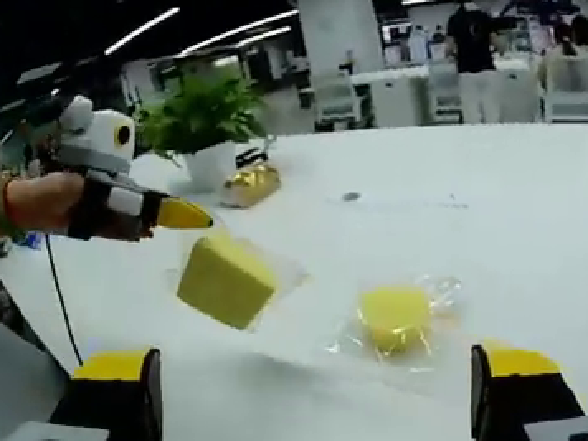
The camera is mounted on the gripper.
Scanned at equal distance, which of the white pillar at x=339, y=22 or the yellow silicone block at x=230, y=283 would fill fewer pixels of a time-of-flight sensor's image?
The yellow silicone block

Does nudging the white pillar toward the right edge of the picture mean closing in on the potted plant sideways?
No

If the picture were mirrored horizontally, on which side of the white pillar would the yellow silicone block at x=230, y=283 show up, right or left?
Right

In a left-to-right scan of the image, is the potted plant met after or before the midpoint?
Before

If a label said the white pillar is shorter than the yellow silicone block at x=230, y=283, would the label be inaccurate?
Yes

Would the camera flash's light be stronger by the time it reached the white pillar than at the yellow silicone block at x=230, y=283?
No

